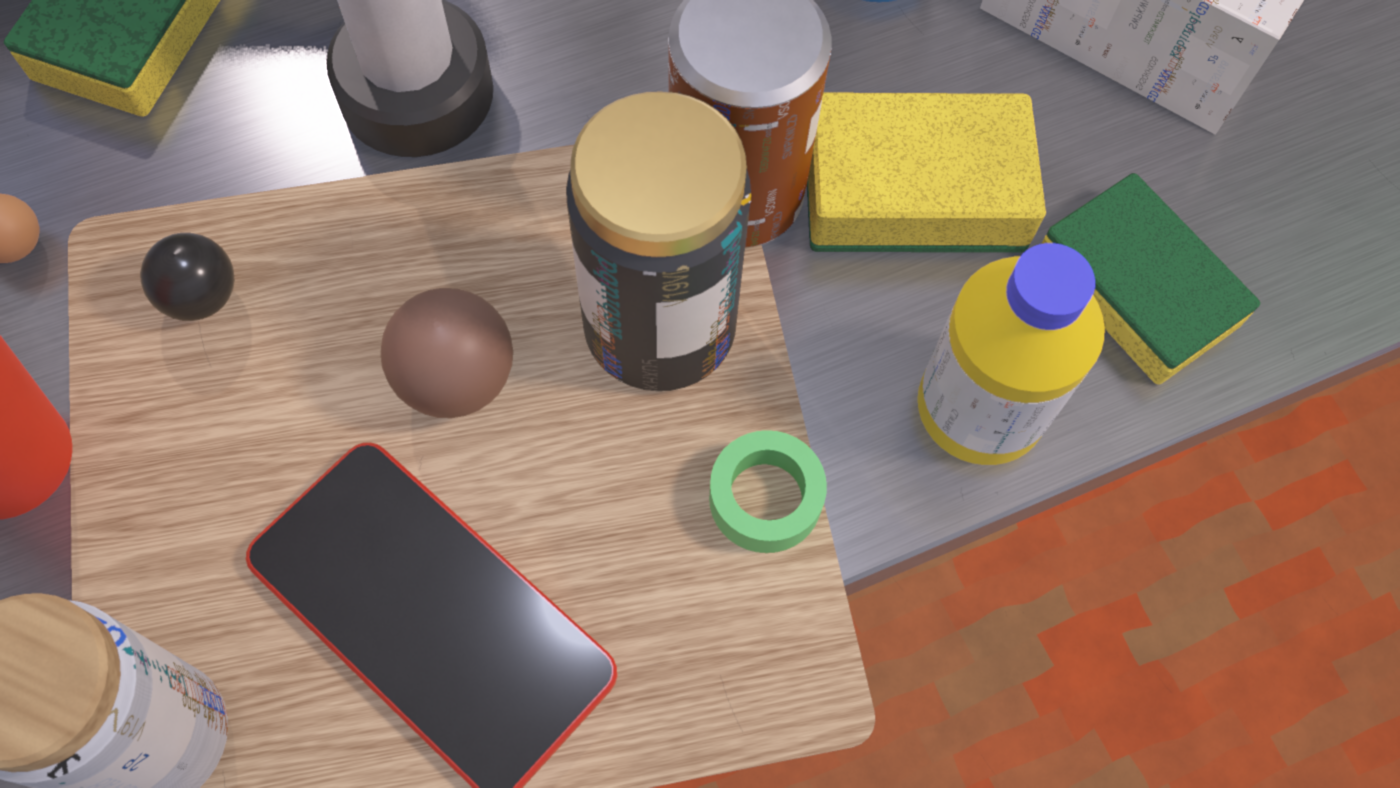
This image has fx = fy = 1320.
1. Judge whether the jar at (658, 237) lies more than 75 cm away from the camera.
A) No B) Yes
A)
2. the depth at the ball at (187, 276)?
A) 29 cm B) 41 cm C) 58 cm D) 21 cm
C)
3. Which of the two, the surface at (132, 657) or the sponge at (1154, 278), is further from the camera?
A) the sponge at (1154, 278) B) the surface at (132, 657)
A)
4. Assess if the surface at (718, 155) is at a larger distance from the camera than the surface at (371, 22).
A) No B) Yes
A)
5. Work out how far the surface at (1054, 514) is from the camera's viewpoint.
A) 153 cm B) 76 cm
A)
6. Distance of the ball at (187, 276) relative to the sponge at (1154, 278)?
A) 83 cm B) 43 cm
B)
7. How far from the camera would you say the surface at (1008, 502) is?
A) 38 cm B) 16 cm C) 25 cm D) 59 cm
D)
